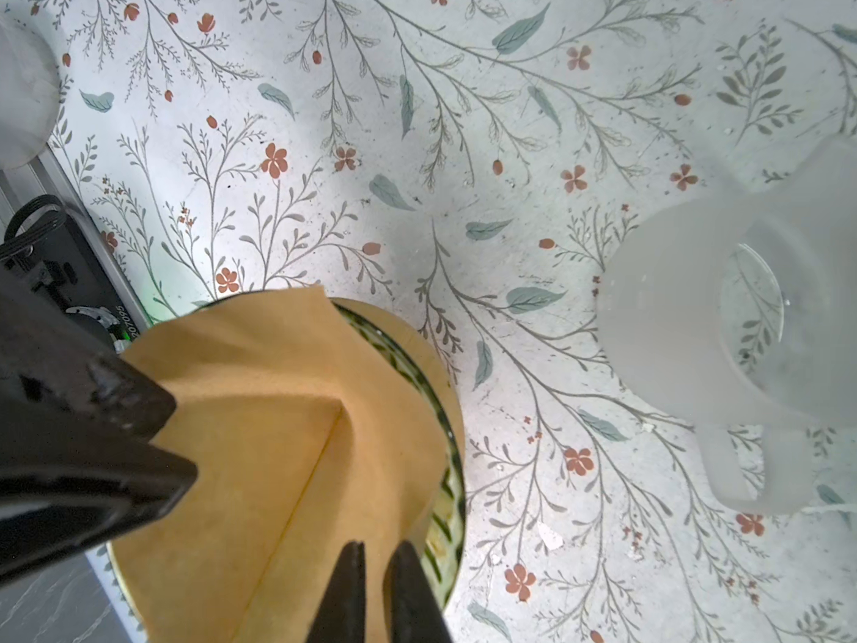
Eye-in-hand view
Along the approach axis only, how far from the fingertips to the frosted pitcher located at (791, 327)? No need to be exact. 0.13 meters
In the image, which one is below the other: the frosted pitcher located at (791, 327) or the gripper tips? the gripper tips
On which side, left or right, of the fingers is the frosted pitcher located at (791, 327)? right
